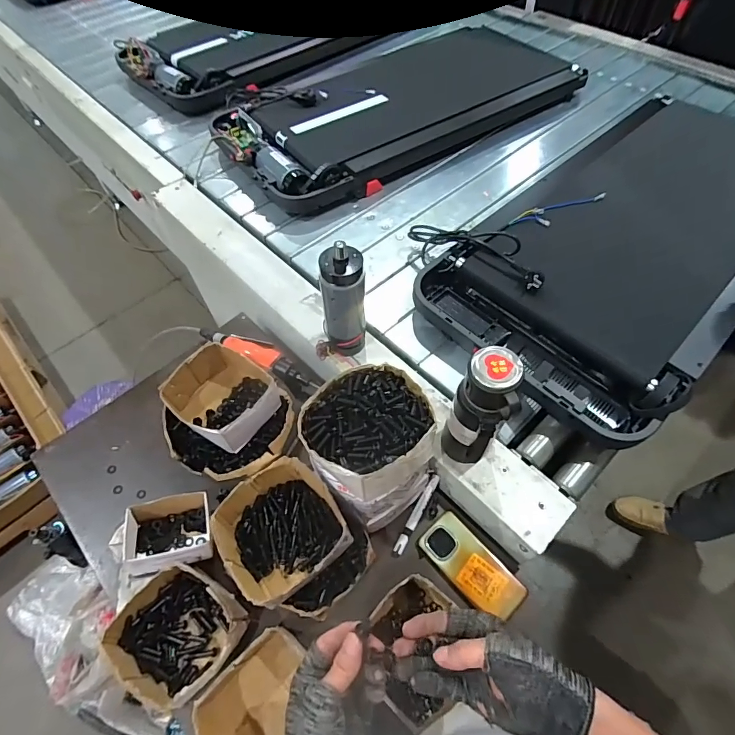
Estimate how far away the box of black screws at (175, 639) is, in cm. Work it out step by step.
Edge pixels: (223, 587), (126, 690)
Actual span across the line of sight ≈ 20.1 cm
Span in pixels = √((223 − 126)² + (690 − 587)²) = 141 px
Focal length ≈ 420 px
Distance from the camera = focal length × actual span ÷ span in pixels = 420 × 20.1 ÷ 141 = 59.9 cm
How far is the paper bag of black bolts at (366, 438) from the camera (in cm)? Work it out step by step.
Edge pixels: (325, 383), (423, 491)
Actual span across the line of sight ≈ 21.4 cm
Span in pixels = √((423 − 325)² + (491 − 383)²) = 146 px
Distance from the camera = focal length × actual span ÷ span in pixels = 420 × 21.4 ÷ 146 = 61.6 cm
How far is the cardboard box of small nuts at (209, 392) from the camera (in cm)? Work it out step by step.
Edge pixels: (185, 360), (259, 429)
Actual span across the line of sight ≈ 17.3 cm
Span in pixels = √((259 − 185)² + (429 − 360)²) = 101 px
Distance from the camera = focal length × actual span ÷ span in pixels = 420 × 17.3 ÷ 101 = 71.9 cm
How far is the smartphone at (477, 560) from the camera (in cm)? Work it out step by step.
Edge pixels: (430, 526), (514, 611)
Actual span across the line of sight ≈ 18.7 cm
Span in pixels = √((514 − 430)² + (611 − 526)²) = 120 px
Distance from the camera = focal length × actual span ÷ span in pixels = 420 × 18.7 ÷ 120 = 65.5 cm
